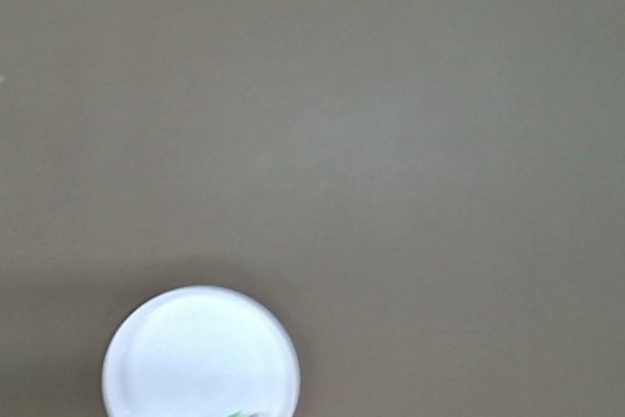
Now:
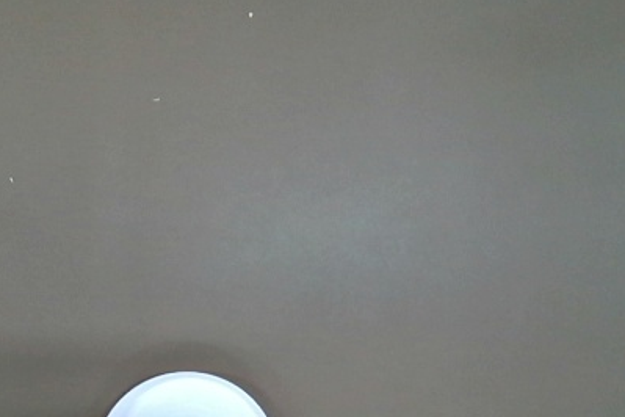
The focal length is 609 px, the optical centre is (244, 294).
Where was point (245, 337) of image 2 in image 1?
[260, 250]
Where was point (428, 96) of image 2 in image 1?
out of view
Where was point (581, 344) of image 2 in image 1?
out of view
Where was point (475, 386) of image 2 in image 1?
[511, 300]
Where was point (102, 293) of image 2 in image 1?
[105, 204]
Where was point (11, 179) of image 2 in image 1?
[0, 79]
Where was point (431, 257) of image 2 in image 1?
[467, 158]
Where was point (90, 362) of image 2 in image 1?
[95, 279]
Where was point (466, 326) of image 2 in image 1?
[503, 235]
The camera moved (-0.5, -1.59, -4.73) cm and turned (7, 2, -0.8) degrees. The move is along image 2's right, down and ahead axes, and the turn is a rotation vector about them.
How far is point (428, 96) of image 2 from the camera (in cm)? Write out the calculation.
Match in image 1: out of view, so can't triangulate
Depth ≈ 62.3 cm
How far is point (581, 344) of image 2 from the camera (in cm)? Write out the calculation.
Match in image 1: out of view, so can't triangulate
Depth ≈ 63.4 cm
